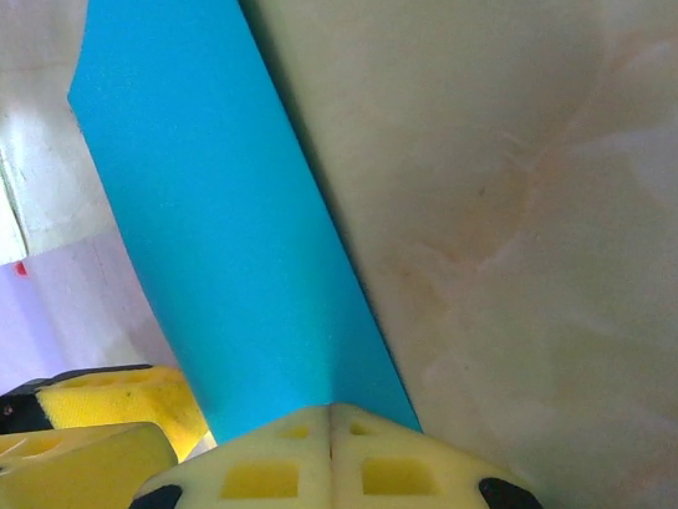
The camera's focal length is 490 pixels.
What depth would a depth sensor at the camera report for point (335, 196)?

75mm

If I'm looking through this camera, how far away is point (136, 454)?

120mm

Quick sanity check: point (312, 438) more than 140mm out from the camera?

no

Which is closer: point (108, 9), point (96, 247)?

point (108, 9)

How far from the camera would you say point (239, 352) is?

122mm

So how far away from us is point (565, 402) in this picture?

57mm

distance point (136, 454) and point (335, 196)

90mm

